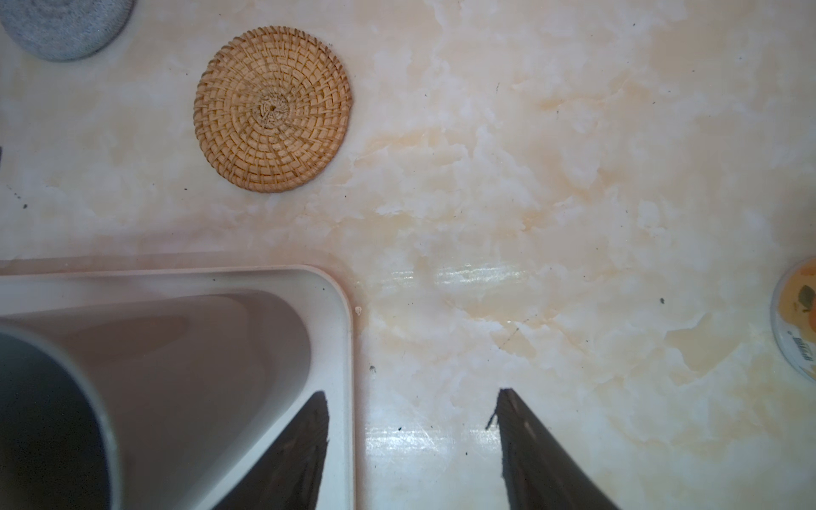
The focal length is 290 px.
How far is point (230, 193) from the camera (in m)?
0.194
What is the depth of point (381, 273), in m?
0.185
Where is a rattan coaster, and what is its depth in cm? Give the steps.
Position in the image: (273, 94)
Opposite edges: (254, 190), (288, 27)
Size in the image = √((288 − 254)² + (190 − 27)²) = 167 px
Real size ≈ 10.7 cm
Distance = focal length × real size ÷ size in the image = 290 × 10.7 ÷ 167 = 18.6 cm
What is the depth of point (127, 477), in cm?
7.1
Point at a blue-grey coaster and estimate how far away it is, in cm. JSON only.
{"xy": [75, 18], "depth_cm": 20.3}
